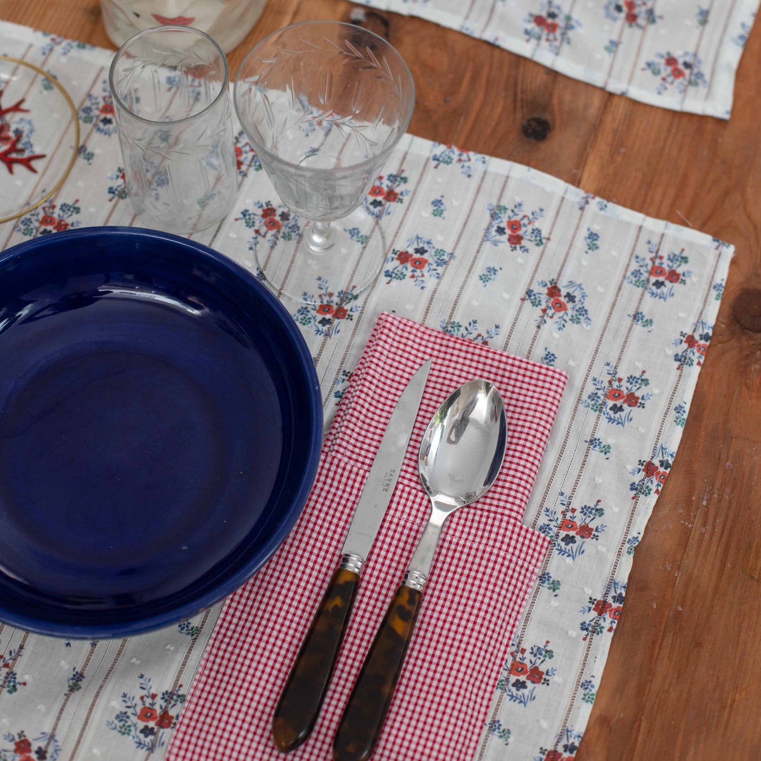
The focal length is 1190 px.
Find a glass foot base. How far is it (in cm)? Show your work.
Position in the image: (325, 266)
Edge pixels: (258, 273), (386, 252)
Size in pixels = √((386 - 258)² + (273 - 252)²) = 130 px
Real size ≈ 7.0 cm
Depth = focal length × real size / size in pixels = 1190 × 7.0 / 130 = 64.1 cm
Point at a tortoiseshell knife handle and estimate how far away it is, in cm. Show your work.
Position in the image: (315, 663)
Edge pixels: (282, 750), (348, 571)
Size in pixels = √((348 - 282)² + (750 - 571)²) = 191 px
Real size ≈ 8.7 cm
Depth = focal length × real size / size in pixels = 1190 × 8.7 / 191 = 54.2 cm
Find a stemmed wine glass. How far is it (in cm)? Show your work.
Position in the image: (323, 151)
Edge pixels: (319, 302), (326, 21)
Size in pixels = √((326 - 319)² + (302 - 21)²) = 281 px
Real size ≈ 14.4 cm
Depth = focal length × real size / size in pixels = 1190 × 14.4 / 281 = 61.0 cm
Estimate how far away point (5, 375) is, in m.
0.580
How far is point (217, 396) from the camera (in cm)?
58.4
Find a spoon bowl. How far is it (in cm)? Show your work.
Position in the image: (463, 446)
Edge pixels: (442, 508), (486, 381)
Size in pixels = √((486 - 442)² + (508 - 381)²) = 134 px
Real size ≈ 6.7 cm
Depth = focal length × real size / size in pixels = 1190 × 6.7 / 134 = 59.5 cm
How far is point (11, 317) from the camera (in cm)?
58.8
